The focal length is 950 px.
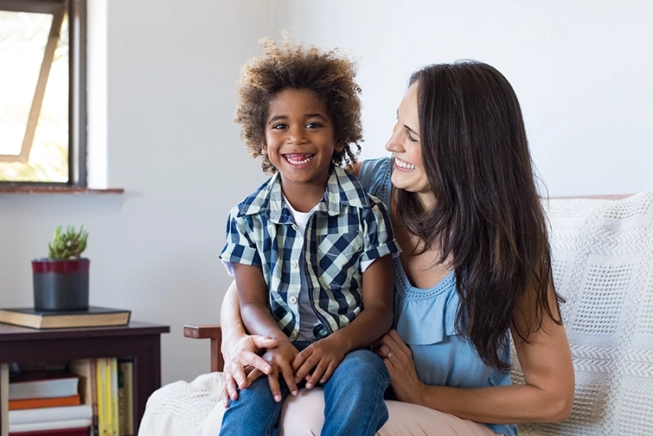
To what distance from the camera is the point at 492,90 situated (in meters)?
1.55

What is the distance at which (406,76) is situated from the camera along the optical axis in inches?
106

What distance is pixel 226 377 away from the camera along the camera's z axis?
150 cm

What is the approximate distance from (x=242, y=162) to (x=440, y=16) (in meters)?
0.99

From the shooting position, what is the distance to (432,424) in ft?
4.87

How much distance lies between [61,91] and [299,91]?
1635 millimetres

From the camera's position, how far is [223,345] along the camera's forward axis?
1697mm

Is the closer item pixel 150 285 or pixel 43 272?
pixel 43 272

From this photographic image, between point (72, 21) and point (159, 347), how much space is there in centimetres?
121

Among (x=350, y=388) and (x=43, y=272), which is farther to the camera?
(x=43, y=272)

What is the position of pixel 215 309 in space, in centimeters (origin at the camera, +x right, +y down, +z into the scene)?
(-38, 31, 321)

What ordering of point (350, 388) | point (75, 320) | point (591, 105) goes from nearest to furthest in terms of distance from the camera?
1. point (350, 388)
2. point (591, 105)
3. point (75, 320)

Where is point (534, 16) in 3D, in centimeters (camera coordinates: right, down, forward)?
(50, -48, 229)

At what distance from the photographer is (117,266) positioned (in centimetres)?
305

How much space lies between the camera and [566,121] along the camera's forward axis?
220 centimetres

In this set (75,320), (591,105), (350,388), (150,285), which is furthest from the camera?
(150,285)

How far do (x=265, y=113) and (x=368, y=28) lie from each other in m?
1.19

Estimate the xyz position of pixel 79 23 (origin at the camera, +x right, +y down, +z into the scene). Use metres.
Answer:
(-0.82, -0.64, 3.13)

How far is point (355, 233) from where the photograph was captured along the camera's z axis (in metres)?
1.68

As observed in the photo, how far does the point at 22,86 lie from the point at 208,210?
0.73 metres

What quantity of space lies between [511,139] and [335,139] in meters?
0.39

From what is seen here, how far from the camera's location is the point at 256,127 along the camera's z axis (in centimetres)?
181

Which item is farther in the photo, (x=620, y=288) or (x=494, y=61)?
(x=494, y=61)
